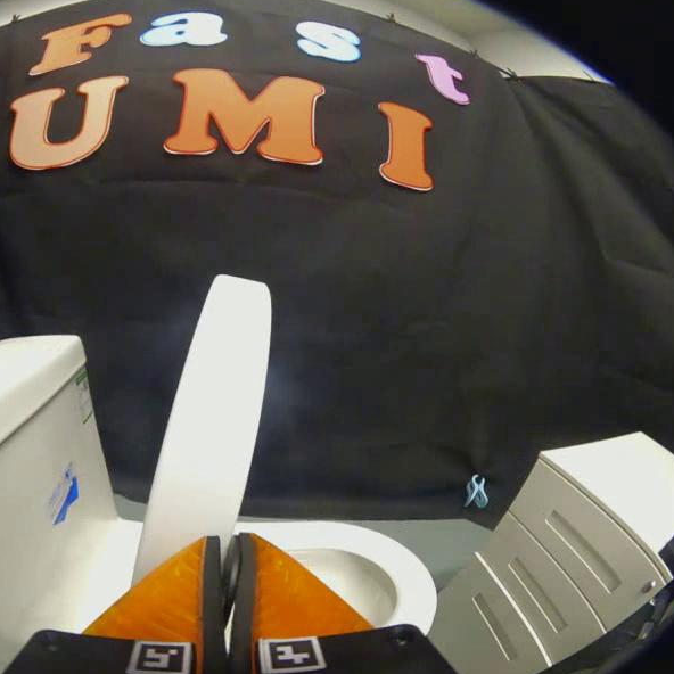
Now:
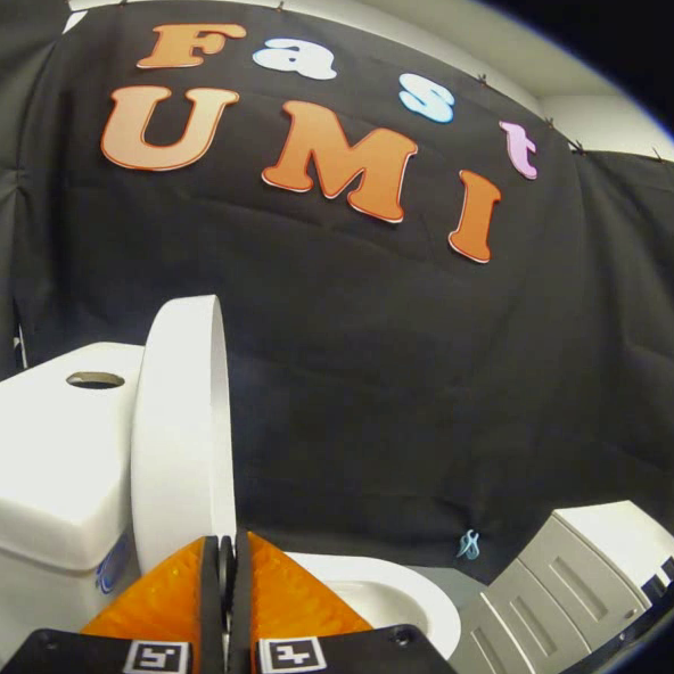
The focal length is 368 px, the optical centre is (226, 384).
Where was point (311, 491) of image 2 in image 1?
[295, 452]
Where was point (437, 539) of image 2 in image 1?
[441, 487]
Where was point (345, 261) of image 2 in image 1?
[270, 213]
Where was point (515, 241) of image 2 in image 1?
[458, 166]
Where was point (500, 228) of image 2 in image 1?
[437, 154]
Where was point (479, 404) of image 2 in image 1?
[455, 340]
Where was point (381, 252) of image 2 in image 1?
[308, 196]
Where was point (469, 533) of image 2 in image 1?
[474, 479]
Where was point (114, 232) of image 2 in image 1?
[39, 232]
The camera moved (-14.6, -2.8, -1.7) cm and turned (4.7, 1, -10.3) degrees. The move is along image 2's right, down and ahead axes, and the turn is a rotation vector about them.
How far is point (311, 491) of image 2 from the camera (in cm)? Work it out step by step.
Match in image 1: (295, 452)
Lens distortion: too large to triangulate
Depth ≈ 123.6 cm
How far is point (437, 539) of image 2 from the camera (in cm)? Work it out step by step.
Match in image 1: (441, 487)
Lens distortion: too large to triangulate
Depth ≈ 126.0 cm
